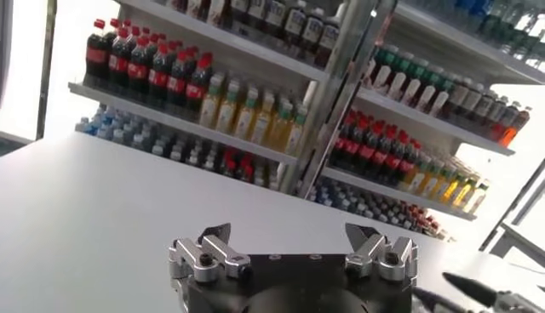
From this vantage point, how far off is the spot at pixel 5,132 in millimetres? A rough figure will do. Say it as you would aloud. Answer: One thousand six hundred sixty-six millimetres
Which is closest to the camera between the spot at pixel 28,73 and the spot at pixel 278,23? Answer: The spot at pixel 278,23
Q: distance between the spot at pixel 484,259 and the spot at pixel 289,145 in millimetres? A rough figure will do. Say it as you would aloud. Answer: Seven hundred thirty-one millimetres
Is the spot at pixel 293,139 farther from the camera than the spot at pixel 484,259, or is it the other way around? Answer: The spot at pixel 293,139
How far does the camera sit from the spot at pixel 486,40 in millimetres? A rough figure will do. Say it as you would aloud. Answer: One thousand one hundred seventy-three millimetres
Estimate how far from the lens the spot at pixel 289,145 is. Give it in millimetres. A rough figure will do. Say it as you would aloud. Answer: One thousand one hundred sixty-four millimetres
